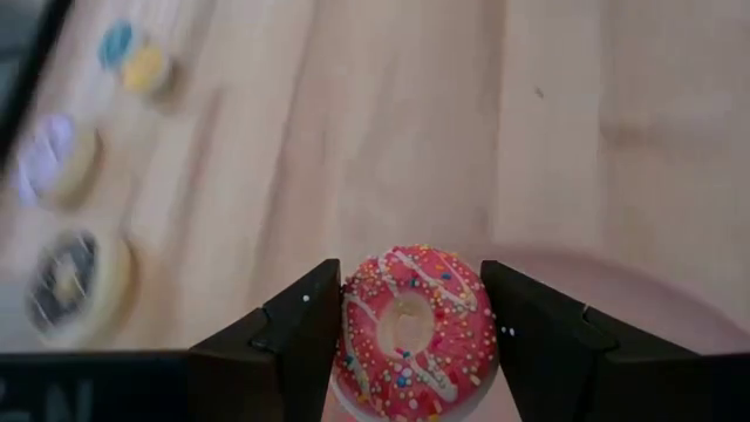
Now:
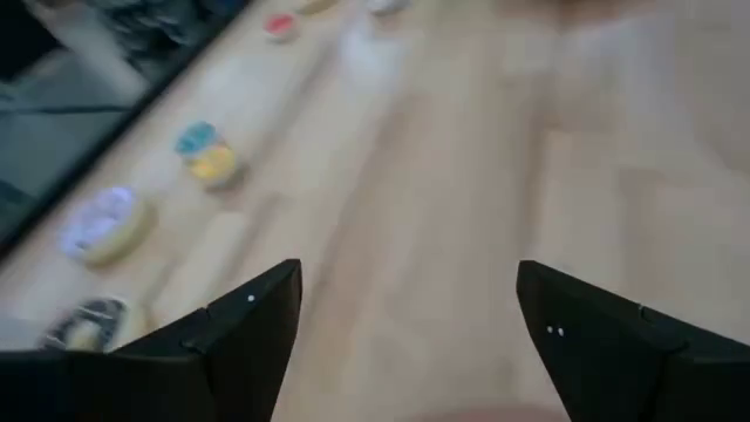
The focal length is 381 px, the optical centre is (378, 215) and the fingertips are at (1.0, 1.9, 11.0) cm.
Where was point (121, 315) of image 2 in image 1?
[96, 254]
